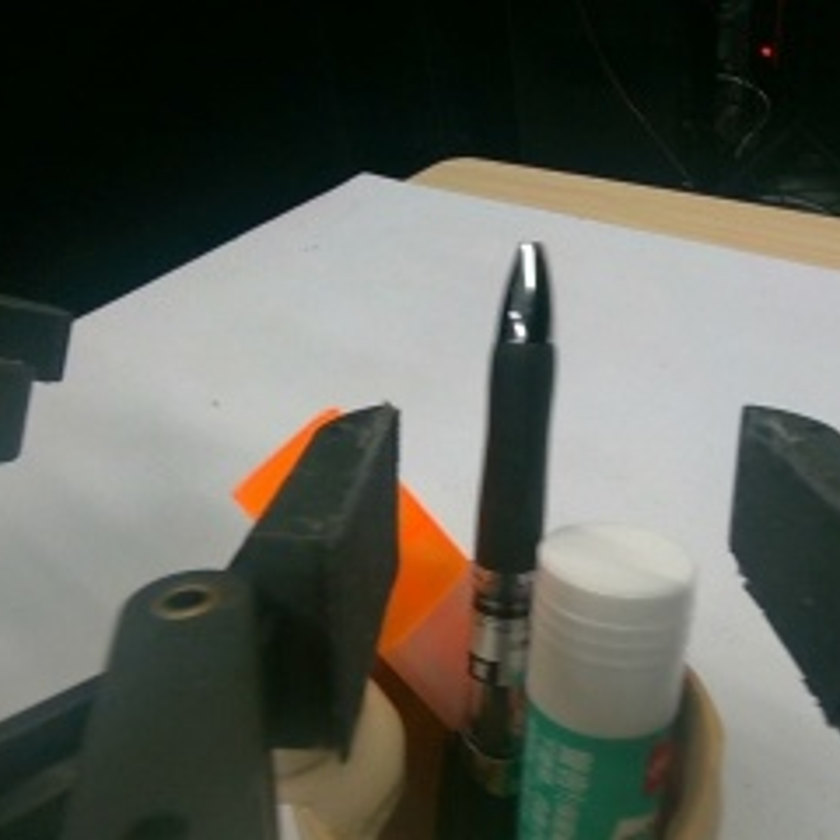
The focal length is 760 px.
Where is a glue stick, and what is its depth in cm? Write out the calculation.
Position in the image: (617, 575)
Opposite edges: (528, 676), (681, 694)
Apparent size = √((681 − 528)² + (694 − 676)²) = 154 px
True size ≈ 2.5 cm
Distance = focal length × true size / apparent size = 760 × 2.5 / 154 = 12.3 cm
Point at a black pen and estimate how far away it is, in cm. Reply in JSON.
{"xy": [512, 481], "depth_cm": 12.5}
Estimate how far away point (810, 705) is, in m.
0.204
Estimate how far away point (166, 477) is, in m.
0.320
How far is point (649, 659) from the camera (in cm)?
11.7
